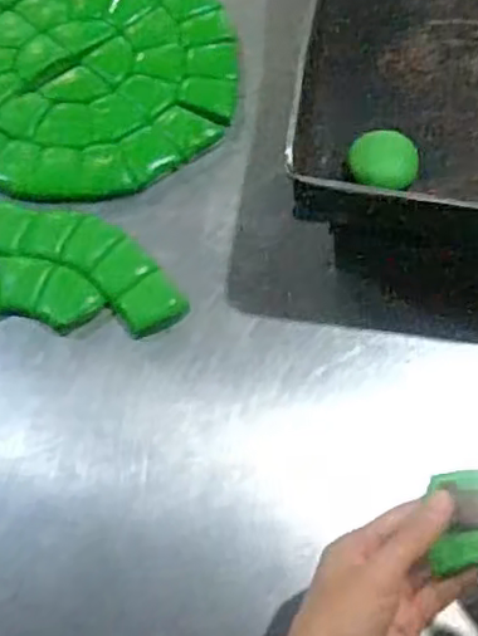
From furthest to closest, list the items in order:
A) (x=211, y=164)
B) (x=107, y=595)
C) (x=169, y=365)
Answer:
(x=211, y=164) > (x=169, y=365) > (x=107, y=595)

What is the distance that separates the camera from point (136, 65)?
0.771 meters

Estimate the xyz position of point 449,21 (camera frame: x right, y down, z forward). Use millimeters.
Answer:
(182, -255, 658)

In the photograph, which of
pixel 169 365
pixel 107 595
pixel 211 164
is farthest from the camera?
pixel 211 164

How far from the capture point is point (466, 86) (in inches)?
25.00

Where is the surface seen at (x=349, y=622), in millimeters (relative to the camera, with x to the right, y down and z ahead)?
(59, 162, 422)

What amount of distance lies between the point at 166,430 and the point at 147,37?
40.6 cm

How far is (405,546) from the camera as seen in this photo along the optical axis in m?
0.442

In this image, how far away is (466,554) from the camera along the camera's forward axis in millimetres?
448

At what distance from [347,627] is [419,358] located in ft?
0.843

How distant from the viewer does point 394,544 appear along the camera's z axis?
445 mm

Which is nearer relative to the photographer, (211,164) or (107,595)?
(107,595)

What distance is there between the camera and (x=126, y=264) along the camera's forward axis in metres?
0.674

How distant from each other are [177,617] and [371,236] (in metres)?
0.320

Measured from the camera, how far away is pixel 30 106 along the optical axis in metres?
0.750

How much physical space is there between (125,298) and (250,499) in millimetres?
196

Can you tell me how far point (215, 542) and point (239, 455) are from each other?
0.214ft

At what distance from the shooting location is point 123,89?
758mm

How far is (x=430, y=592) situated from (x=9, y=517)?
31.9 centimetres

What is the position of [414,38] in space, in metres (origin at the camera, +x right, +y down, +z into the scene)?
(0.150, -0.238, 0.653)

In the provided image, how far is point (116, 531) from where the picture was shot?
0.594 m

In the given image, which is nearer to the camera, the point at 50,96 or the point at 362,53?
the point at 362,53

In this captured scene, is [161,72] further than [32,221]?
Yes
